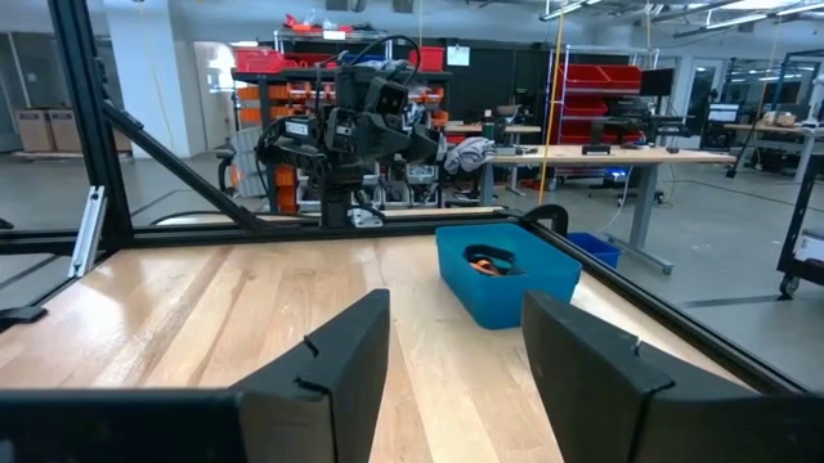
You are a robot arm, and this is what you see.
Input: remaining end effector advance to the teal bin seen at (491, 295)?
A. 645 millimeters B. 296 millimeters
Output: B.
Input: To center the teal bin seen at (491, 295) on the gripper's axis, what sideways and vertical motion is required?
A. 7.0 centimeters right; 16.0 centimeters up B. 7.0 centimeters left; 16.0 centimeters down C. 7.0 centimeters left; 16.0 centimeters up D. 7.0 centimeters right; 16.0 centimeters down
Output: D.
